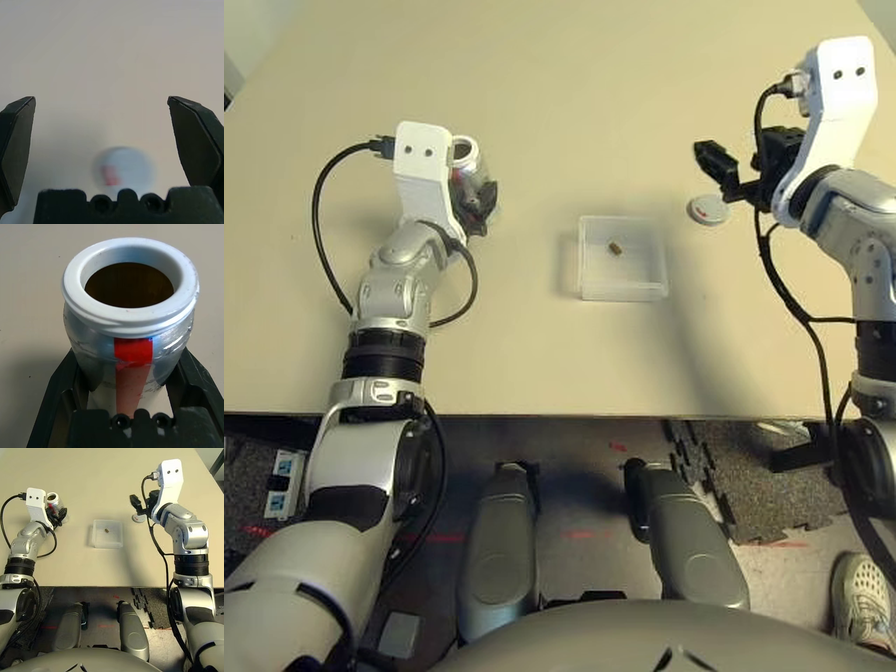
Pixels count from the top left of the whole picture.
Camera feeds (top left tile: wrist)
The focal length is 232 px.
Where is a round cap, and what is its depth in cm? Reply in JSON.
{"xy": [125, 167], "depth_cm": 21.1}
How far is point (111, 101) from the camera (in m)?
0.260
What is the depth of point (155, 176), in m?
0.206
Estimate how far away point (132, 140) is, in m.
0.228
